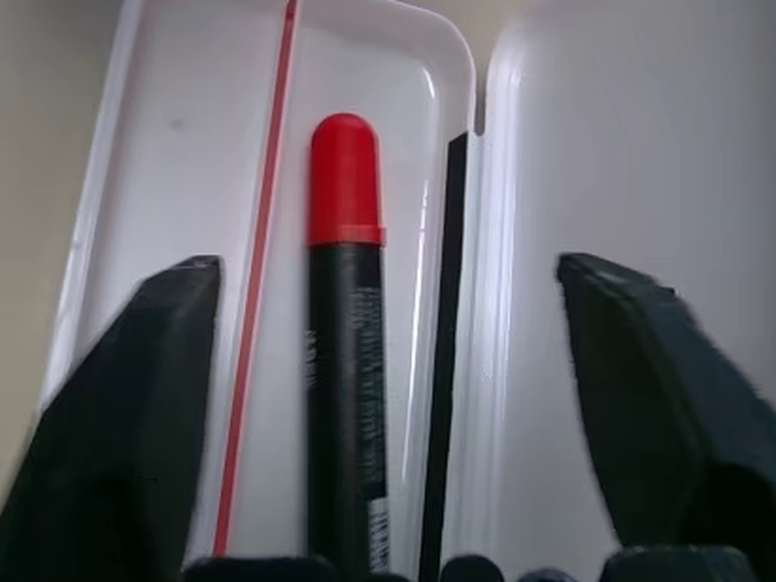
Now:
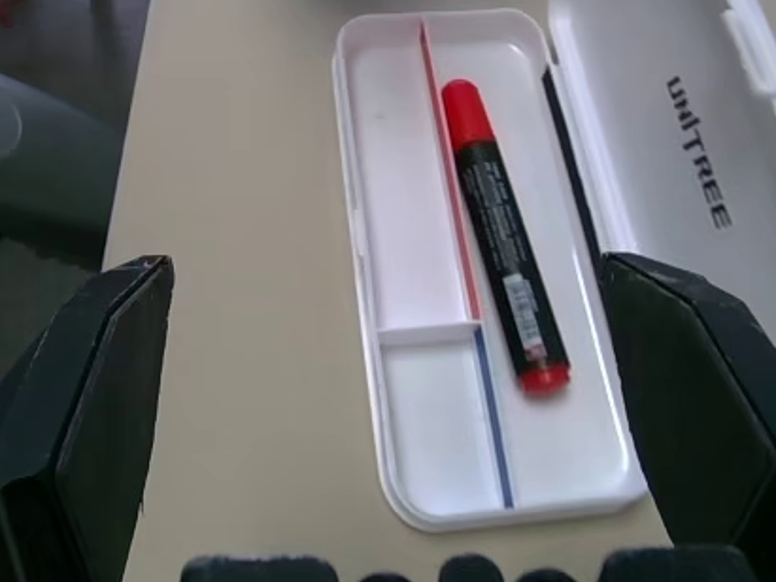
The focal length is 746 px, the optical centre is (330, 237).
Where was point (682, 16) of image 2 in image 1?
[728, 193]
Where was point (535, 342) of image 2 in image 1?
out of view
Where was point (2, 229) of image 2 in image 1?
out of view
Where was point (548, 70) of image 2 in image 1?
[464, 136]
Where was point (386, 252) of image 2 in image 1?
hidden
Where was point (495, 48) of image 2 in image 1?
[398, 63]
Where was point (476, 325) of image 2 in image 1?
hidden
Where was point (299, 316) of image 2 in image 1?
out of view
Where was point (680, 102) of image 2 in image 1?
hidden
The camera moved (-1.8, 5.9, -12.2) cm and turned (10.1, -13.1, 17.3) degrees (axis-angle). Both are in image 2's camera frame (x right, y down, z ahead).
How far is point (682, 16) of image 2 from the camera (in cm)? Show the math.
Match in image 1: (728, 193)
Lens distortion: small
Corrected for the turn = (728, 193) rotated by (-10.1, 13.1, -17.3) degrees = (957, 164)
Disparity in x = 957 − 682 = 275 px
Pixels from centre = 957 − 330 = 627 px
Depth = (focal length × move right − pixels from centre × move ahead) ÷ disparity = (746 × (-1.8) − 627 × (-12.2)) ÷ 275 = (-1342.8 − (-7649.4)) ÷ 275 = 6306.6 ÷ 275 = 22.9 cm
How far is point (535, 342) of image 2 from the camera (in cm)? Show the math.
Match in image 1: out of view, so can't triangulate
Estimated depth ≈ 24.4 cm
